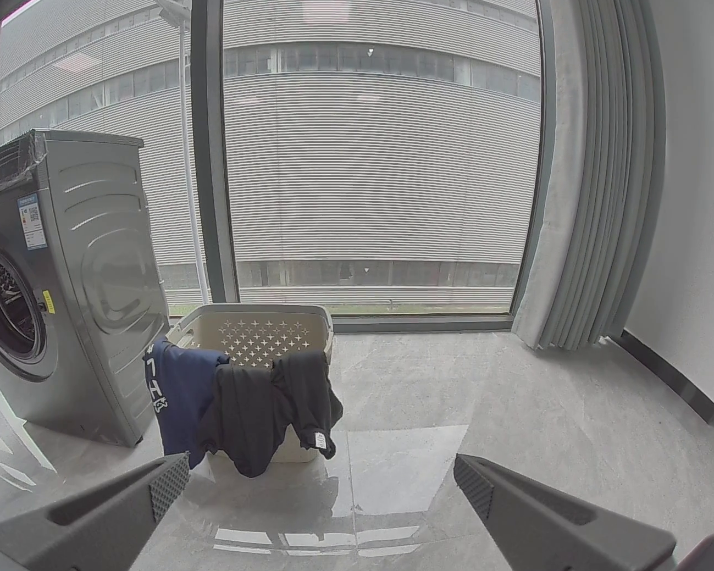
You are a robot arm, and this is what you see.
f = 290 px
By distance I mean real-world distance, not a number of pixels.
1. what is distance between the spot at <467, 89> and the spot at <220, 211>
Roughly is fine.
1169 mm
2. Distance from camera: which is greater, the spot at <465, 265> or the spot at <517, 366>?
The spot at <465, 265>
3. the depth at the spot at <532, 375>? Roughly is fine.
1065 mm
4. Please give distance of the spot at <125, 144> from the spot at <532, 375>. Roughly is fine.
1616 mm
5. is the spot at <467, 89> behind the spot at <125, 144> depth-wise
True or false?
True
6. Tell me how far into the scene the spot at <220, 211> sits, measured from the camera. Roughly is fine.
1045 mm
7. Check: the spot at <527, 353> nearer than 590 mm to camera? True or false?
False
